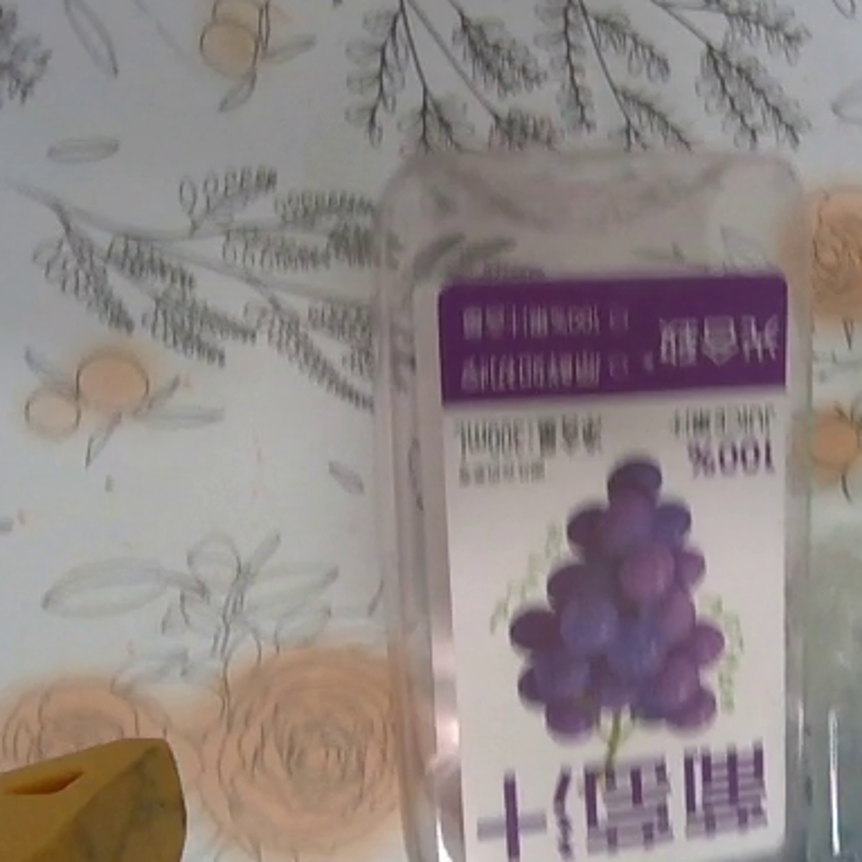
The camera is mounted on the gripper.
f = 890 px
the grape-label bottle at 593,653 side-to-side offset from the fingertips = 9 mm to the right
the grape-label bottle at 593,653 ahead of fingertips along the tool axis = 38 mm
